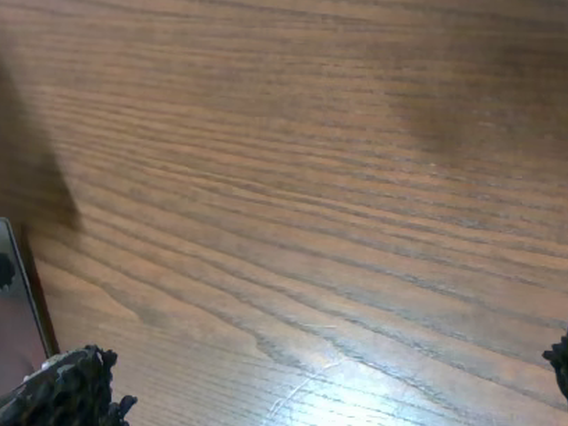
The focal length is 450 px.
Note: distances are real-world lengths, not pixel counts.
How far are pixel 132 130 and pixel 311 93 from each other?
12.1cm

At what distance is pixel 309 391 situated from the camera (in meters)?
0.24

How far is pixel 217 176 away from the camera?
0.27m

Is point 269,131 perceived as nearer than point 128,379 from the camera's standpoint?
Yes

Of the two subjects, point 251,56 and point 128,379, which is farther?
point 128,379

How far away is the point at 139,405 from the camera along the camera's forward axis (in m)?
0.28

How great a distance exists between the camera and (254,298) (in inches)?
10.13

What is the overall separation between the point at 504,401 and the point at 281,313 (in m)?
0.12

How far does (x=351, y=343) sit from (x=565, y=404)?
0.529 ft

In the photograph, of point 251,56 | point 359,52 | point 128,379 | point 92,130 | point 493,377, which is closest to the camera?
point 493,377

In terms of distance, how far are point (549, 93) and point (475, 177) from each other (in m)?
0.05

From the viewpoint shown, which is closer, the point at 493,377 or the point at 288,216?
the point at 493,377

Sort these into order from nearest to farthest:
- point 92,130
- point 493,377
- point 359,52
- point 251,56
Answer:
1. point 493,377
2. point 359,52
3. point 251,56
4. point 92,130

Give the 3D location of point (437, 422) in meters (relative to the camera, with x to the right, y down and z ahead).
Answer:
(0.076, 0.103, 0.216)

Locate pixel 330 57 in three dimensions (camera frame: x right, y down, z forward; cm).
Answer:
(2.6, -8.5, 24.6)

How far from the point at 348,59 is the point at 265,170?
7.7 centimetres

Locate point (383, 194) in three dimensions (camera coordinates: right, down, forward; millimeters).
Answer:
(52, -10, 232)

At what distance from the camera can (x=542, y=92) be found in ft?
0.67

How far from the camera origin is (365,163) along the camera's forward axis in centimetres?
23.6

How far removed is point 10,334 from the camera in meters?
0.30

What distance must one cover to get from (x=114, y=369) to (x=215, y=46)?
0.689 feet

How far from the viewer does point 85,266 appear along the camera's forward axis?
1.002 feet

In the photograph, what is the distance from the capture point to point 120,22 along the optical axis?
305 millimetres
